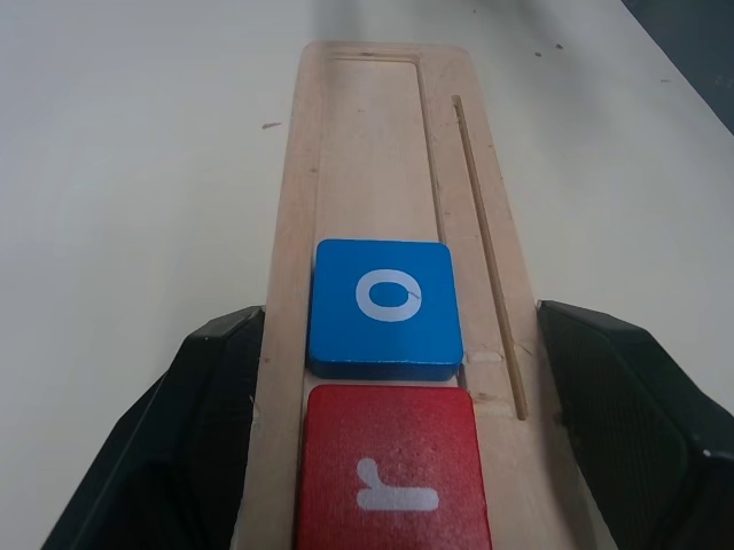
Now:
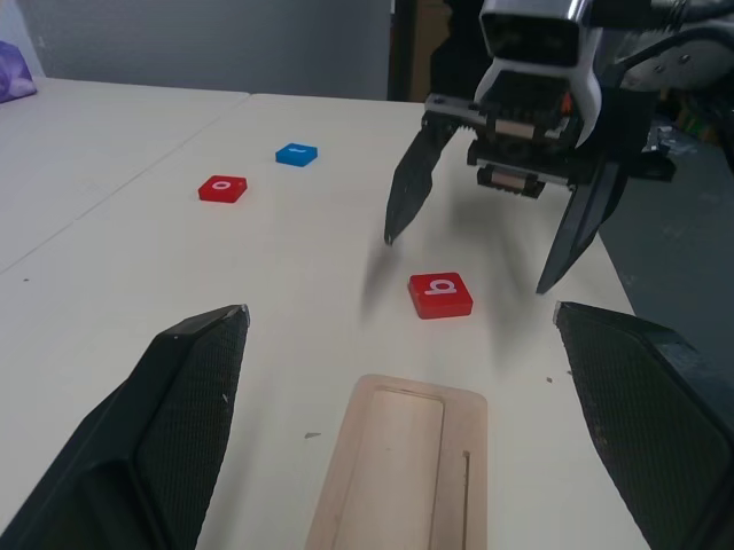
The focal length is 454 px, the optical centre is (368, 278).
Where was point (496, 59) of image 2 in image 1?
out of view
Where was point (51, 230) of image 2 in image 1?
out of view
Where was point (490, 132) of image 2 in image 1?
out of view
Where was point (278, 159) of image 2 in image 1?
out of view
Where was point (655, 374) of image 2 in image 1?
on the gripper
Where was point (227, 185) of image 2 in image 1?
out of view
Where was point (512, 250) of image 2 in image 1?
out of view
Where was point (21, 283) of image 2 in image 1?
out of view
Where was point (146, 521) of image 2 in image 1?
on the gripper
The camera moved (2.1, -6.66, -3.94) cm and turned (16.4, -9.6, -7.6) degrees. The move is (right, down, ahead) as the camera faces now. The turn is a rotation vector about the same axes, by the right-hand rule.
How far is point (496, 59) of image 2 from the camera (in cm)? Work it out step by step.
Same point in image 1: out of view, so can't triangulate
Estimated depth ≈ 20.9 cm
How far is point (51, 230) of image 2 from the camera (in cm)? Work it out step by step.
Same point in image 1: out of view, so can't triangulate
Estimated depth ≈ 35.0 cm
